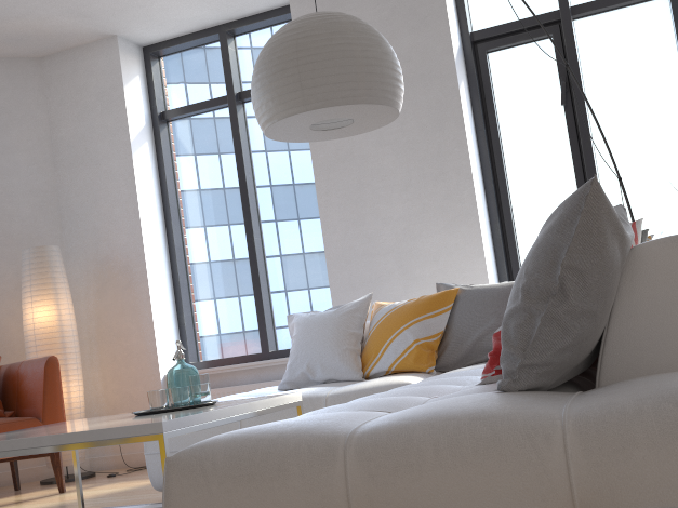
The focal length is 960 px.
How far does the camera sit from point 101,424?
125 inches

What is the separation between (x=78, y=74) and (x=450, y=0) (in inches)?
105

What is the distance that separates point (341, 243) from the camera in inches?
239

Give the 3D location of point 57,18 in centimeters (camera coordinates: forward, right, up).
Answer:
(626, -184, 154)

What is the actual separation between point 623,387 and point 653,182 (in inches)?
173

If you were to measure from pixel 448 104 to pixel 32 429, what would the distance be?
3.35m

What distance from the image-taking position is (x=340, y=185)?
6.10 m

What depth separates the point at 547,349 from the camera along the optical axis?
2.03 meters

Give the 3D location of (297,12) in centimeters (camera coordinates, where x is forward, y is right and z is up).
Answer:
(626, -27, 156)

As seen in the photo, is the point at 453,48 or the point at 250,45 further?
the point at 250,45

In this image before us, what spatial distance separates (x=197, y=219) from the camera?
695cm

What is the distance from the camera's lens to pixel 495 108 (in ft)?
20.6

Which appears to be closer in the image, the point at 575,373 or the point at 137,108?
the point at 575,373

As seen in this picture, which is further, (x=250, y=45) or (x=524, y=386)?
(x=250, y=45)

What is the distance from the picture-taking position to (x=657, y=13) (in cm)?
598

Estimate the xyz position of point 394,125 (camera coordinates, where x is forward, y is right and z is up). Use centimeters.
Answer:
(600, 34, 79)

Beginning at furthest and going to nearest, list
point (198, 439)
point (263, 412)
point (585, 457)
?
point (198, 439), point (263, 412), point (585, 457)

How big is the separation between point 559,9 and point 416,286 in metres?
1.93

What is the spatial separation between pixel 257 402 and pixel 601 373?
4.91 feet

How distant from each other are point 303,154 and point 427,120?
3.62 ft

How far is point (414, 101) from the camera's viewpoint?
19.6ft

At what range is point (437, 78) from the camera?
19.5 feet

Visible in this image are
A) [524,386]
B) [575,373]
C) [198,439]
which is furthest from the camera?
[198,439]
